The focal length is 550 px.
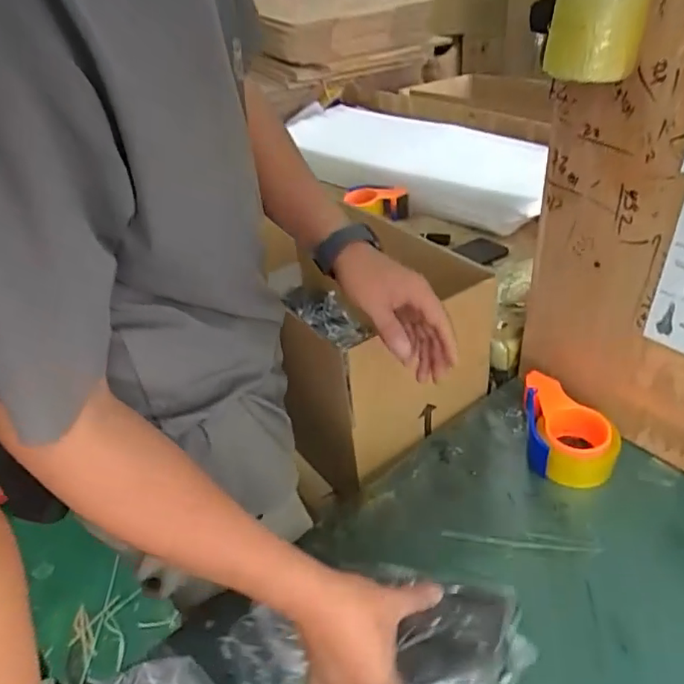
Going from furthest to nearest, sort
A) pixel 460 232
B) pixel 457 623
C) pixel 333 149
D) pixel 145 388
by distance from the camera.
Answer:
pixel 333 149 > pixel 460 232 > pixel 457 623 > pixel 145 388

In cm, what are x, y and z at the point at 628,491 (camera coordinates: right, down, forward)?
(35.8, 18.7, 69.1)

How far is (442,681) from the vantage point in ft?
1.565

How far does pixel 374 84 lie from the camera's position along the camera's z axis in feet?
4.858

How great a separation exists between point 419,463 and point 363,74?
1.128 m

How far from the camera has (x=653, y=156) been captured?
57.9 cm

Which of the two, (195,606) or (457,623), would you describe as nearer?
(457,623)

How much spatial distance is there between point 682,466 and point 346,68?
1230 millimetres

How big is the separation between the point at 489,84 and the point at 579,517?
116.4 cm

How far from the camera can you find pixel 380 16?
1.323 metres

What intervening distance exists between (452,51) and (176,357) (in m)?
2.278

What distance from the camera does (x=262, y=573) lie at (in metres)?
0.445

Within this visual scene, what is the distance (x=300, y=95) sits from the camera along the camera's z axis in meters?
1.432

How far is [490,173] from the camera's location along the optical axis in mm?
1273

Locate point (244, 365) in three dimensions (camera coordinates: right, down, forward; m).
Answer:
(-0.088, 0.021, 0.500)

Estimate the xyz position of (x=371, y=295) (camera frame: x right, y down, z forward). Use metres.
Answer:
(0.029, -0.047, 0.554)

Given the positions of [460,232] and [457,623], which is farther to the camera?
[460,232]

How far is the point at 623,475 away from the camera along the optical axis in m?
0.708

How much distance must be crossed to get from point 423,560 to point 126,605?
41.42 inches

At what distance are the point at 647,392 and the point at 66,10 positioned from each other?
2.409 feet

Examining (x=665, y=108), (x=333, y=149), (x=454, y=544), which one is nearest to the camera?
(x=665, y=108)

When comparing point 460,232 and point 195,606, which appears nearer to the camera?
point 195,606

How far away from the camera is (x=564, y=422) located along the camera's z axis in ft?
2.447
